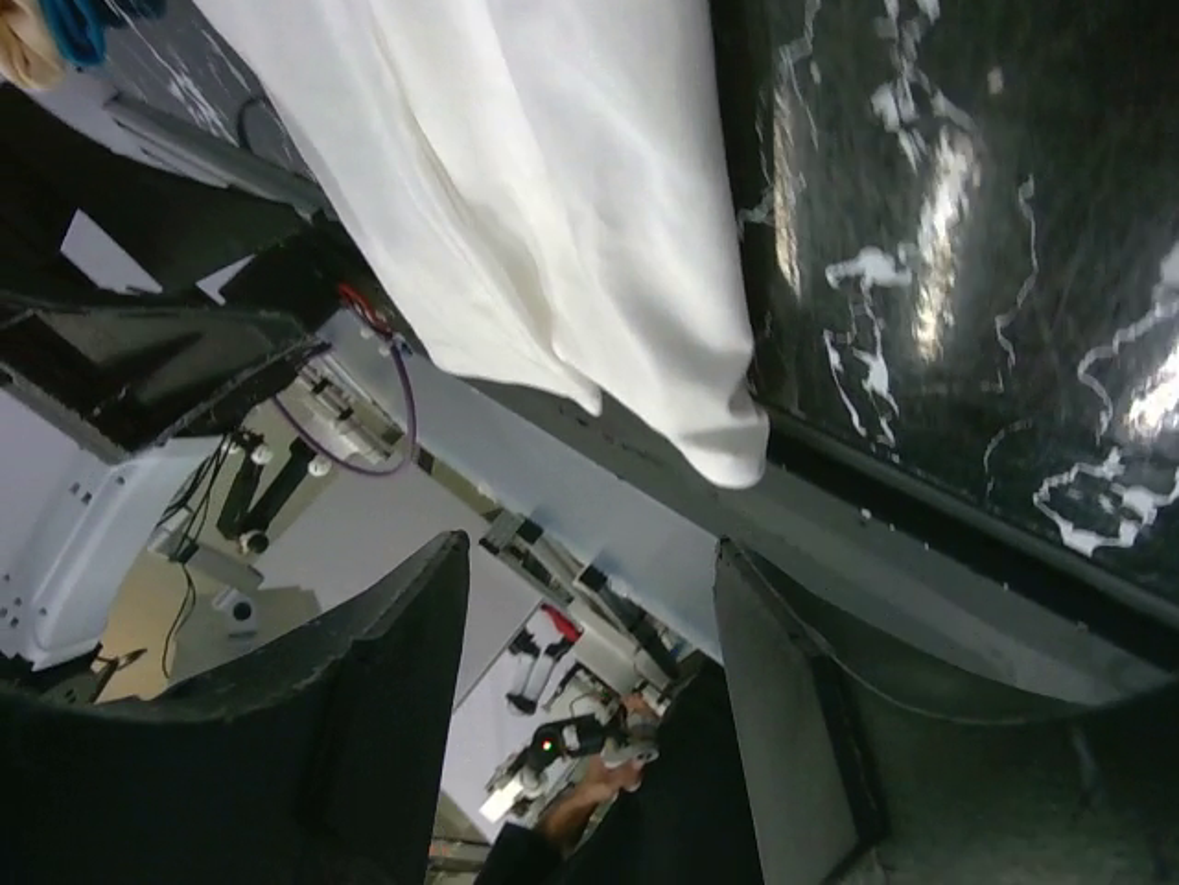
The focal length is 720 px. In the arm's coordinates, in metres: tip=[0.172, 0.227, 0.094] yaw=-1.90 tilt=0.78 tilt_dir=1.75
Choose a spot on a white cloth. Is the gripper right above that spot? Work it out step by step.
White cloth: at (518, 155)
Spot straight below the gripper: (825, 267)
Gap right in the image ≈ -0.089 m
Gap up in the image ≈ -0.015 m (measured in the arm's xy plane; from this camera angle, the point appears above the landing spot)
Image right, in the arm's axes = (cos(yaw), sin(yaw)) = (cos(-1.90), sin(-1.90)) = (-0.323, -0.946)
Image up, in the arm's axes = (-sin(yaw), cos(yaw)) = (0.946, -0.323)
Move = gap right × image right + gap up × image up = -0.089 × (-0.323, -0.946) + (-0.015) × (0.946, -0.323) = (0.015, 0.089) m
Goal = tip + move = (0.172, 0.227) + (0.015, 0.089) = (0.187, 0.316) m
Length of the move = √(0.015² + 0.089²) = 0.090 m
Lined up (within 0.02 m)? 0.090 ≥ 0.02, so no
